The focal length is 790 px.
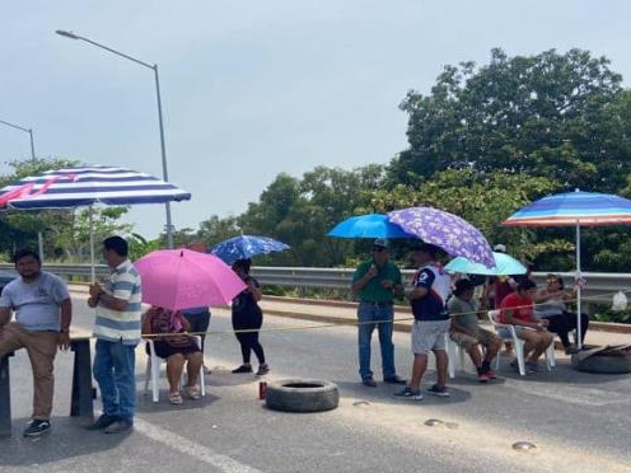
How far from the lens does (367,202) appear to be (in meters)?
31.0

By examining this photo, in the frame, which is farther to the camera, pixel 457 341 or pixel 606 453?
pixel 457 341

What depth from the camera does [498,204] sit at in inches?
795

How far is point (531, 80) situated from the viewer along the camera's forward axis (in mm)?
33615

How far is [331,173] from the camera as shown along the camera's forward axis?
150ft

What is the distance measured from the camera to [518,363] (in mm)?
9773

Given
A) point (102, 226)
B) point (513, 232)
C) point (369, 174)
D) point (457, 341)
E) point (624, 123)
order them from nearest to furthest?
point (457, 341)
point (513, 232)
point (624, 123)
point (102, 226)
point (369, 174)

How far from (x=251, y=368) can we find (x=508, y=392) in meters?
3.20

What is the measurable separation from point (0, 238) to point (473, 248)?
169 ft

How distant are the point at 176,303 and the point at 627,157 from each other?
87.0 feet

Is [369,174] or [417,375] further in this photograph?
[369,174]

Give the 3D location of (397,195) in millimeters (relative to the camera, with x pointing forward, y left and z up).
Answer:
(24007, -2472, 1246)

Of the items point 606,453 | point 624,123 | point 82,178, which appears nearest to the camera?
point 606,453

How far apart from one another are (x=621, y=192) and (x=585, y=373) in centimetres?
1877

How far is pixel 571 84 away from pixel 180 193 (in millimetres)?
28864

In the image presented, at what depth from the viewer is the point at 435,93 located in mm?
34885

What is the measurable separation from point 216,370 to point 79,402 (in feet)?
9.59

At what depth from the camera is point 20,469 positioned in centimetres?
571

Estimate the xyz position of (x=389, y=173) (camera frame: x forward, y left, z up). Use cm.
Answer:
(3431, -320, 271)

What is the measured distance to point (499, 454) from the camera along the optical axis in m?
6.04

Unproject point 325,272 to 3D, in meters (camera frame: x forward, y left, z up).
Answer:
(19.43, -0.23, -0.89)

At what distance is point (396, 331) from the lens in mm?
14269

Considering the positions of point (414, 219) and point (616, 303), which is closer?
point (414, 219)
